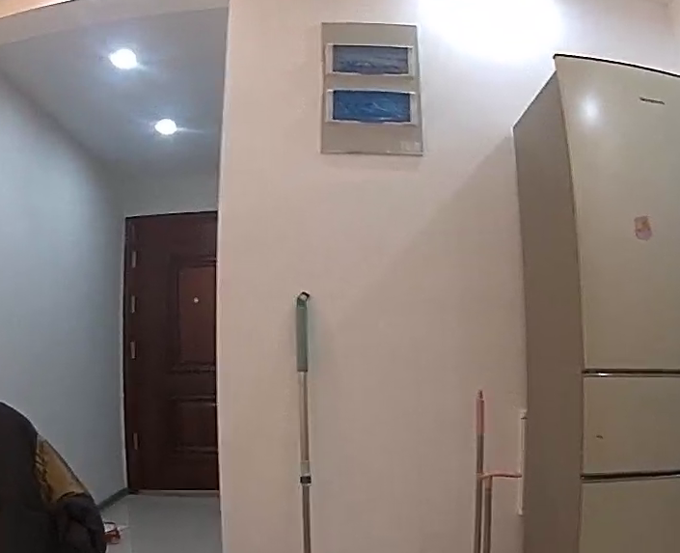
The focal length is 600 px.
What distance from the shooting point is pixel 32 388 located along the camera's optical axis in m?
2.857

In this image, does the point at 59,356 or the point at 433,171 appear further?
the point at 59,356

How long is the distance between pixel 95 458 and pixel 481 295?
3.025m

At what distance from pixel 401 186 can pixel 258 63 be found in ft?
2.132

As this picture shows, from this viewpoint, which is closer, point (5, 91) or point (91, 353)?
point (5, 91)

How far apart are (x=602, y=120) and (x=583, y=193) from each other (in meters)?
0.220

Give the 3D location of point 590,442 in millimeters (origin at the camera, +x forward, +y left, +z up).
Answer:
(1266, -593, -366)

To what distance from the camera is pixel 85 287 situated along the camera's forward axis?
147.23 inches

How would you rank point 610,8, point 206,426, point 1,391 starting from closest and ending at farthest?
point 610,8
point 1,391
point 206,426

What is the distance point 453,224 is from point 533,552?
3.373ft

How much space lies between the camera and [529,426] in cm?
168.6

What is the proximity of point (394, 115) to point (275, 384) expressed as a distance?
94.5cm

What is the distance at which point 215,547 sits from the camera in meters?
2.859

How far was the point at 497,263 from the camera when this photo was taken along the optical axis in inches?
71.72

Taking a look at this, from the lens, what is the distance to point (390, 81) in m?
1.921

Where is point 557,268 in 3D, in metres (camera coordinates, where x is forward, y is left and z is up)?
(1.491, -0.568, 0.039)

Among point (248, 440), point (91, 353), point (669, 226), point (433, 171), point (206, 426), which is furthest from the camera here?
point (206, 426)

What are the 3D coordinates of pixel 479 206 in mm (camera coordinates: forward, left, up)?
(1855, -439, 235)

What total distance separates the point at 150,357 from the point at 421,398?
3117 millimetres

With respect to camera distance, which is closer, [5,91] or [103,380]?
[5,91]

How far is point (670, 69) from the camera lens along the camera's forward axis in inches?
78.32

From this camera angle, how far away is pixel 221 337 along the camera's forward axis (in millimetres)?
1773

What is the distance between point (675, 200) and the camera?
53.13 inches
